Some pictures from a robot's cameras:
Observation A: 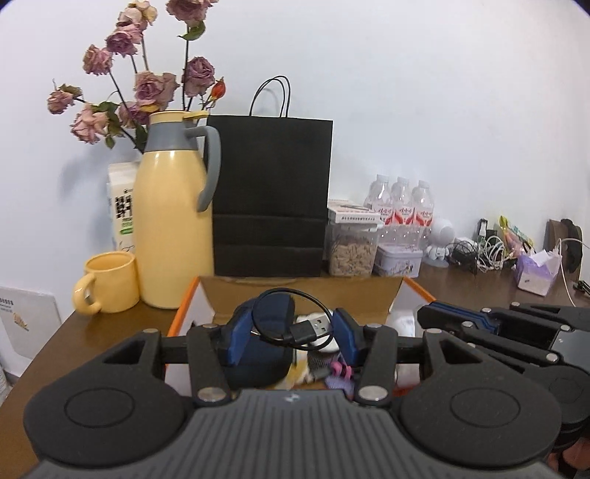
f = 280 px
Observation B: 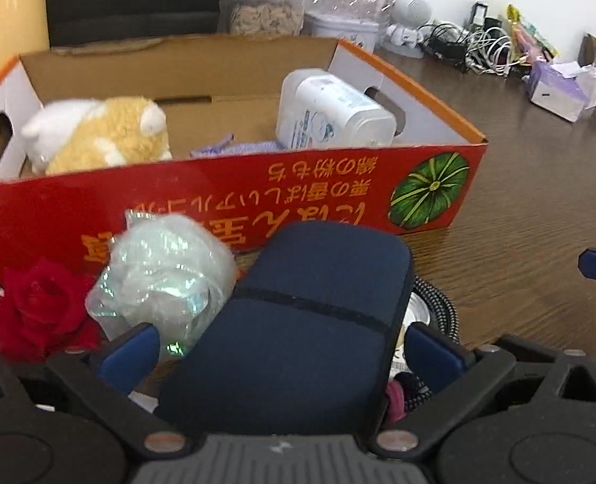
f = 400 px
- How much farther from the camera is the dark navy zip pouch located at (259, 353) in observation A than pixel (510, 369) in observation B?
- 133 millimetres
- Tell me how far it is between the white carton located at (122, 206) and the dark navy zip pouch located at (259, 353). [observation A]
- 395 millimetres
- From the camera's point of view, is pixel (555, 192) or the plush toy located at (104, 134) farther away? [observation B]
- pixel (555, 192)
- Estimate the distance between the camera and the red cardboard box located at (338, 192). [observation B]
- 210 millimetres
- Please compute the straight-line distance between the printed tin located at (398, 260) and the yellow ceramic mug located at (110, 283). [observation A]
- 572 millimetres
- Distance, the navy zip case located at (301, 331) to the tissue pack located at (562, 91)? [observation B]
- 695 millimetres
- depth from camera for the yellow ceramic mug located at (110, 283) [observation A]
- 361 millimetres
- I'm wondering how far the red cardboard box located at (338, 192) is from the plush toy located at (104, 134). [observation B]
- 138 millimetres
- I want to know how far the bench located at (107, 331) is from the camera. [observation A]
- 328 millimetres
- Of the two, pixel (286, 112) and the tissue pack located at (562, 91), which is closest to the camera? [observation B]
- pixel (286, 112)
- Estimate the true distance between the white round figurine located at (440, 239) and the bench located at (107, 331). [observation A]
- 779 millimetres
